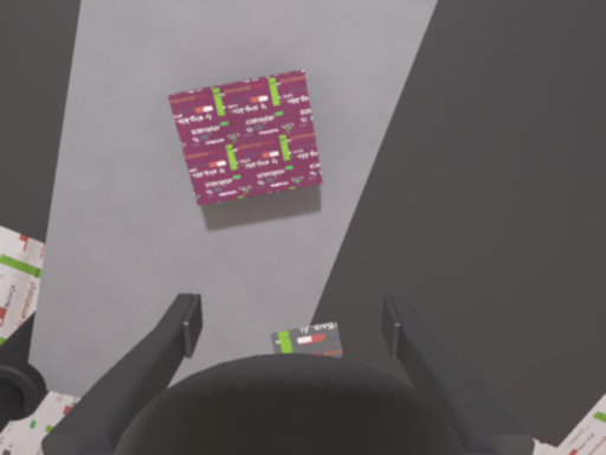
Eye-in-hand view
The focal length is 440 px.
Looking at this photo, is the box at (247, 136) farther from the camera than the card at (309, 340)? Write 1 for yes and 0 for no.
0
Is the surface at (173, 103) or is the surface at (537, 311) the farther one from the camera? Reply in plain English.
It would be the surface at (537, 311).
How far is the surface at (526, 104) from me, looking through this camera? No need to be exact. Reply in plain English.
47 cm or so.
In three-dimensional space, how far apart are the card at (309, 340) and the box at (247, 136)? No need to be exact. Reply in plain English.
I'd say 28 cm.
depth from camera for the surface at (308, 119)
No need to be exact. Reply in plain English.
Roughly 42 cm.
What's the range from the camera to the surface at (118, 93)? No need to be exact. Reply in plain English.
Looks like 46 cm.
